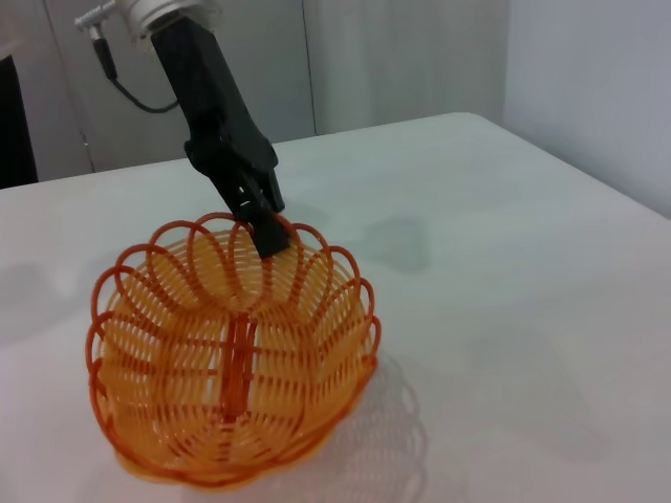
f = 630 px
Seen from the camera, the surface at <493, 290> lies at a depth of 49.8 cm.
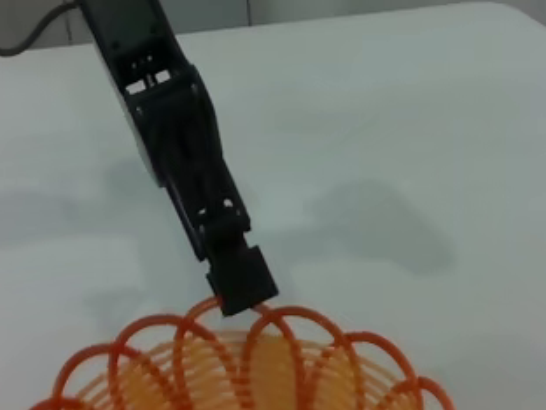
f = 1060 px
Seen from the camera, the surface at <406, 58> lies at a depth of 78.6 cm.
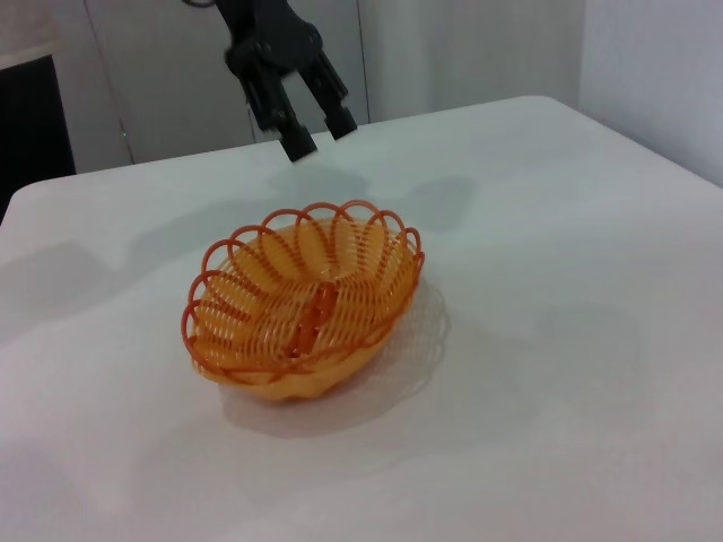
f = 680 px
Seen from the camera, the surface at <562, 512> lies at a depth of 33.0 cm.
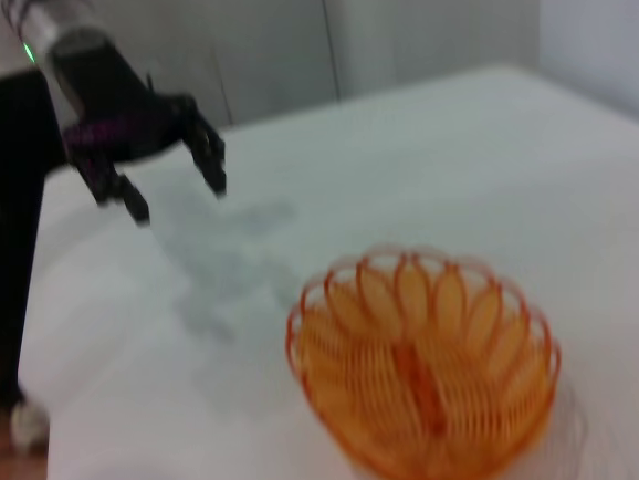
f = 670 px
Seen from the camera, the basket near <421, 364> lies at a depth of 39.8 cm.
